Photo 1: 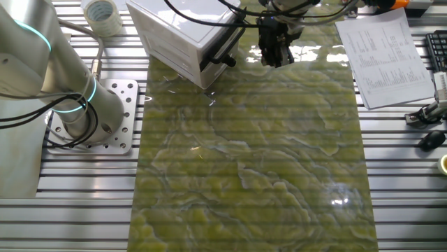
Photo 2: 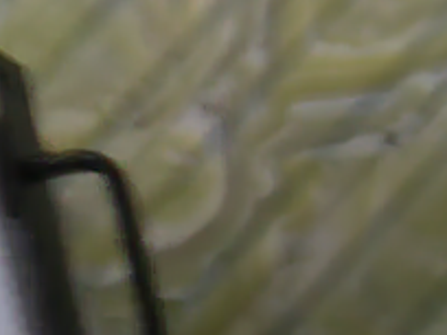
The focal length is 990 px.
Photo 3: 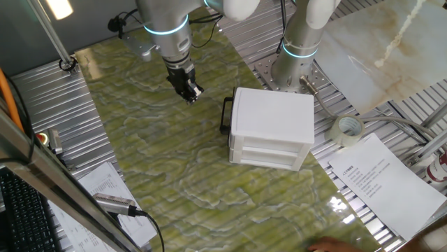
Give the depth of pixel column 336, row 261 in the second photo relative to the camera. ~17.1 in
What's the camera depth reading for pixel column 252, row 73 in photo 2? ~17.6 in
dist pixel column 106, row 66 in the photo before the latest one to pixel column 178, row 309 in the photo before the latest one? ~4.5 in
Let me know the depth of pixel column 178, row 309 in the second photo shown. ~17.3 in
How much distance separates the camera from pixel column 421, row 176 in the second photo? ~17.1 in
